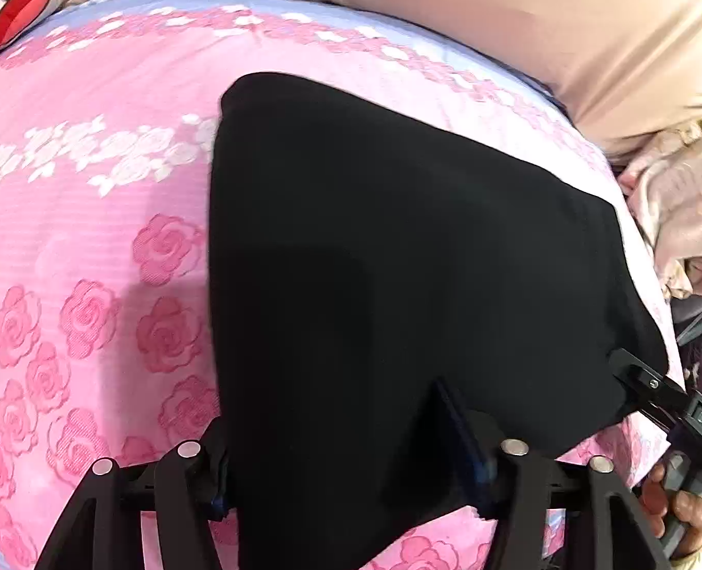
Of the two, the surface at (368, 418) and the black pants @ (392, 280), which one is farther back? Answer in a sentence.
Comparing the black pants @ (392, 280) and the surface at (368, 418), the more distant object is the black pants @ (392, 280).
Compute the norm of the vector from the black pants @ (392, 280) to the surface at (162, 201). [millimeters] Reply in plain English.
Straight-line distance, the black pants @ (392, 280) to the surface at (162, 201): 118 millimeters.
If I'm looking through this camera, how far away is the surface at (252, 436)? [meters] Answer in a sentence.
The surface at (252, 436) appears at a camera distance of 0.080 meters.
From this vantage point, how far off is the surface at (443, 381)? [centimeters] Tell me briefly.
The surface at (443, 381) sits 11.1 centimeters from the camera.
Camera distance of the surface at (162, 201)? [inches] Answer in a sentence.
From the viewpoint of this photo, the surface at (162, 201) is 5.3 inches away.
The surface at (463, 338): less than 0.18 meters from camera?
yes
